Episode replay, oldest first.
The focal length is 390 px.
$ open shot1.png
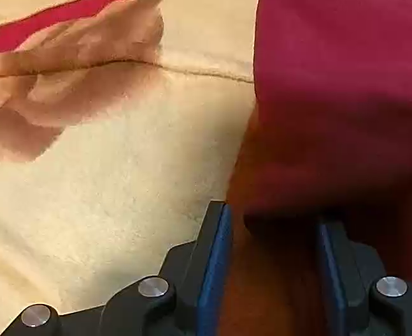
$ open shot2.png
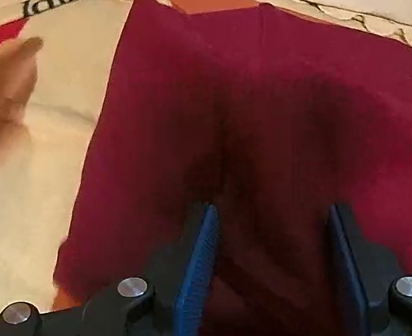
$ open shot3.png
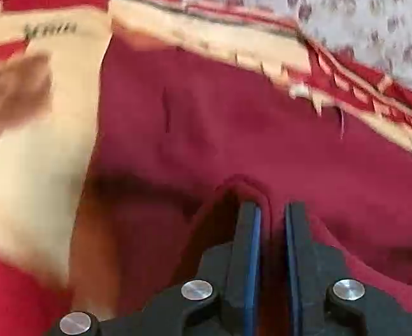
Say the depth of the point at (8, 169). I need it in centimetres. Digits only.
24.6
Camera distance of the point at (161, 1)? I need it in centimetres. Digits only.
42.9
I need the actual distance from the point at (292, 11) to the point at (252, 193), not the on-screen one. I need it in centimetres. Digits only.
41.4
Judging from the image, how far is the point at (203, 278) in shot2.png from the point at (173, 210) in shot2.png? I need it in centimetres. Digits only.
3.7
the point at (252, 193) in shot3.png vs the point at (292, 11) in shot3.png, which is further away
point at (292, 11) in shot3.png
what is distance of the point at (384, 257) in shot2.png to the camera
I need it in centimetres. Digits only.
8.6
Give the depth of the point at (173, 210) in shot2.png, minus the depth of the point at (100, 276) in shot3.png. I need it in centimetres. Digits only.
-10.5
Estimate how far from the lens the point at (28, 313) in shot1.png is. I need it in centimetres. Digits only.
7.6
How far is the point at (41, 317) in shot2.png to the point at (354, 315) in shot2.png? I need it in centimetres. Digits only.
6.8
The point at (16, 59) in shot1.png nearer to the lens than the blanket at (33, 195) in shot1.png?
no
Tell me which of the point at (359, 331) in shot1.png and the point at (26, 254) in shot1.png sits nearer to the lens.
point at (359, 331) in shot1.png
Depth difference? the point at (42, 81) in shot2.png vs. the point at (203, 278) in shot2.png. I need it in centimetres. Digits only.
8.7
